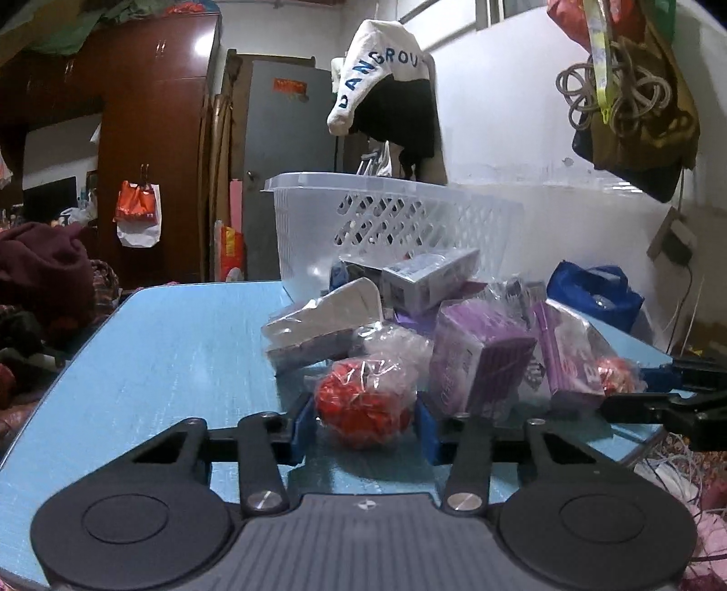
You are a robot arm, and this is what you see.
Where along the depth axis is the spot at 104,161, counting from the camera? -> 1627 millimetres
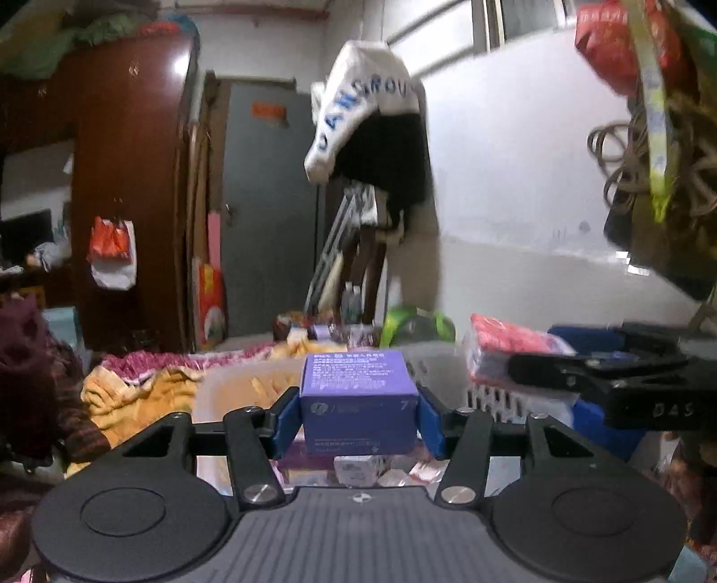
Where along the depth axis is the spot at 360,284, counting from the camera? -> 1656 millimetres
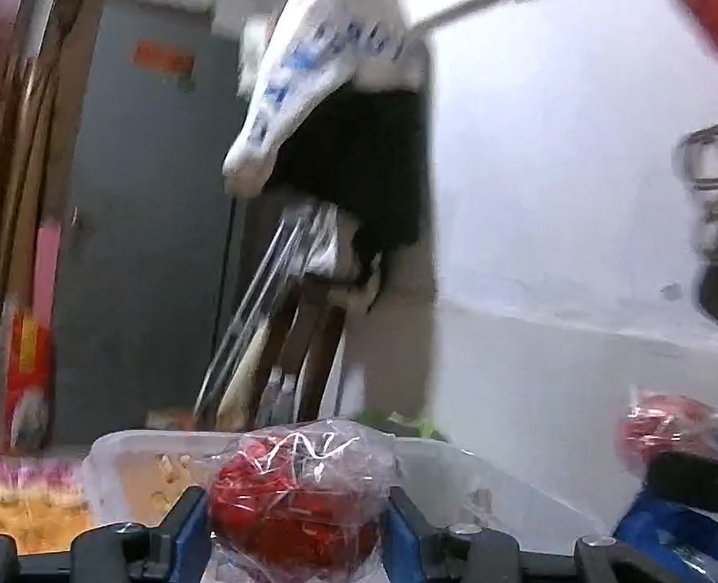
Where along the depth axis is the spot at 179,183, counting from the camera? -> 2622 millimetres
